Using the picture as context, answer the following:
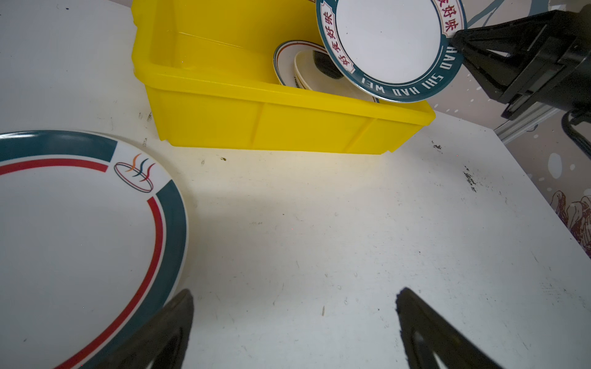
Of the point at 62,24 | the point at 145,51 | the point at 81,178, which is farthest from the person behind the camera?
the point at 62,24

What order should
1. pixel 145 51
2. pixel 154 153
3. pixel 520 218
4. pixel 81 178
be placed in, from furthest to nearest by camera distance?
pixel 520 218 → pixel 154 153 → pixel 81 178 → pixel 145 51

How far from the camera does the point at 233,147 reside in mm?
261

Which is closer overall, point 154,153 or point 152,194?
point 152,194

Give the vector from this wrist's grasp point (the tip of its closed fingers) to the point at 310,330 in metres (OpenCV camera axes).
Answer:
(0.016, 0.079, 0.097)

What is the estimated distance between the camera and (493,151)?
1.865 ft

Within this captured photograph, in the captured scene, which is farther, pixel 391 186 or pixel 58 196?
pixel 391 186

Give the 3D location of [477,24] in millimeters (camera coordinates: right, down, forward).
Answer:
(380, -301, 430)

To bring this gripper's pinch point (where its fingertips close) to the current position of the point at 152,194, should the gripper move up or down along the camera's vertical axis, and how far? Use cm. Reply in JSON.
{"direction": "up", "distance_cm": 3.8}

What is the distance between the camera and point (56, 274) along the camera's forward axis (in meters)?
0.149

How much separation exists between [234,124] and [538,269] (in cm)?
56.2

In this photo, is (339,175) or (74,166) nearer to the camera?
(74,166)

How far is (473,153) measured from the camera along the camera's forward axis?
514mm

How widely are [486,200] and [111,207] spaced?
605 mm

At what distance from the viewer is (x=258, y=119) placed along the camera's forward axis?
8.97 inches

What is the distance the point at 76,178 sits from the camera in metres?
0.181

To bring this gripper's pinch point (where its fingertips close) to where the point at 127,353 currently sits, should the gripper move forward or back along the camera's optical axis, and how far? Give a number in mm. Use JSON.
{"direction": "back", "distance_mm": 32}

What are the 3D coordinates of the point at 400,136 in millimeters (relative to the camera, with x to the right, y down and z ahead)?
(167, -63, 327)

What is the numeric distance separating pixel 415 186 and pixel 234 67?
36.2 cm

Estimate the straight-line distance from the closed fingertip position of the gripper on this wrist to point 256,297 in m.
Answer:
0.112

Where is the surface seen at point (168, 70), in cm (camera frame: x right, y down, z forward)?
(-9.8, -8.0, 16.1)

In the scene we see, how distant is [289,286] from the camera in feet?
0.668

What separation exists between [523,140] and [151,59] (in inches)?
36.75

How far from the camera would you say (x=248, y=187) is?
244 mm

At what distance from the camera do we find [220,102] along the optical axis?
0.647 feet

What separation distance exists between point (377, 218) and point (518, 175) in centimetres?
53.4

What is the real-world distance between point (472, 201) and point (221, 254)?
1.538 feet
